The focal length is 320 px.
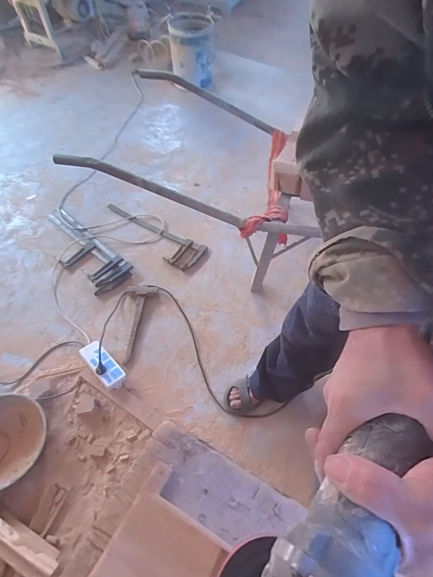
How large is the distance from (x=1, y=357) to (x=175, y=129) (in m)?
1.58

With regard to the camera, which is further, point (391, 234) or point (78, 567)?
point (78, 567)

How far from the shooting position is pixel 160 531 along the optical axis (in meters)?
0.27

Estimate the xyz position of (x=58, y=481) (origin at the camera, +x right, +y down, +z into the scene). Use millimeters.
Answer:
(-474, 581, 948)

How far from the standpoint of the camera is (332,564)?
0.19 metres

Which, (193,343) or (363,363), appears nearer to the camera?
(363,363)

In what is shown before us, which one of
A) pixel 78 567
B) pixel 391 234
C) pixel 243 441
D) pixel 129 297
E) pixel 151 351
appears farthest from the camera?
pixel 129 297

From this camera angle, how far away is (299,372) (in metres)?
0.96

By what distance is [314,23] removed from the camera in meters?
0.24

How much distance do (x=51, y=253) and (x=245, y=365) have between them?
0.99 metres

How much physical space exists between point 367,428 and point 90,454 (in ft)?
3.30

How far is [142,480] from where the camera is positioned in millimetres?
386

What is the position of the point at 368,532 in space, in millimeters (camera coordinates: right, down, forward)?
(100, 160, 207)

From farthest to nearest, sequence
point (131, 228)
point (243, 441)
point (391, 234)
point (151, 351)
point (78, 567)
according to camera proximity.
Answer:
point (131, 228) → point (151, 351) → point (243, 441) → point (78, 567) → point (391, 234)

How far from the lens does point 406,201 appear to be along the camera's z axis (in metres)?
0.28

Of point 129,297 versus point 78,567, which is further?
point 129,297

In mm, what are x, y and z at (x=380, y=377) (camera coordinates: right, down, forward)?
(130, 71, 252)

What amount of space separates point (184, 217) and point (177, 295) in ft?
1.49

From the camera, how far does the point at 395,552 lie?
21.2 centimetres

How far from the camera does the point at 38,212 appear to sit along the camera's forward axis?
1567 millimetres

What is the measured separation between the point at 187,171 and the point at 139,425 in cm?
134.8

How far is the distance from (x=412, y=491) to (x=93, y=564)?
1.127 ft

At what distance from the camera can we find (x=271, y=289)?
4.604 ft
